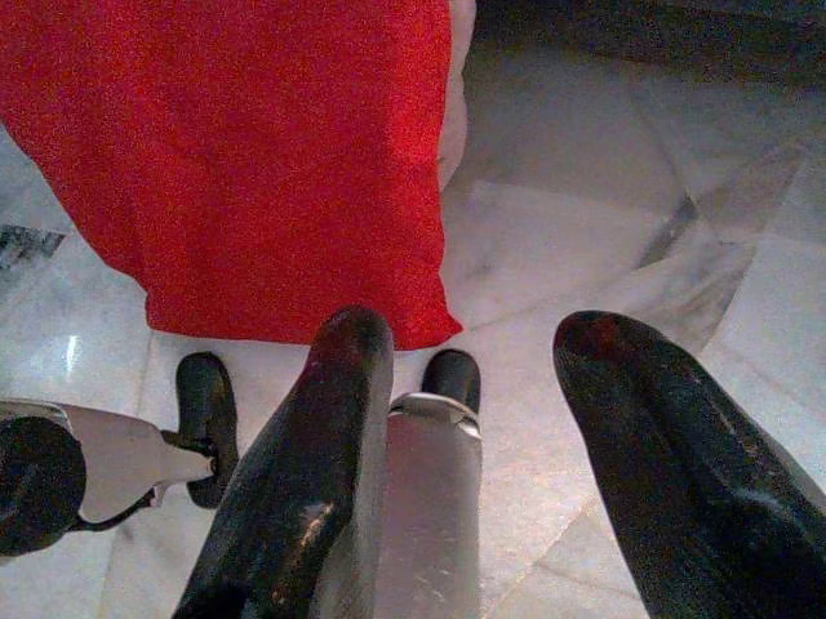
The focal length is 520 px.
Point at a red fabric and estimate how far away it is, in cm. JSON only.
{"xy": [236, 148], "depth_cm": 33.7}
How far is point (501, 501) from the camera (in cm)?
61.2
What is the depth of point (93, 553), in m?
0.669
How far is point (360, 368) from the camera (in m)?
0.077
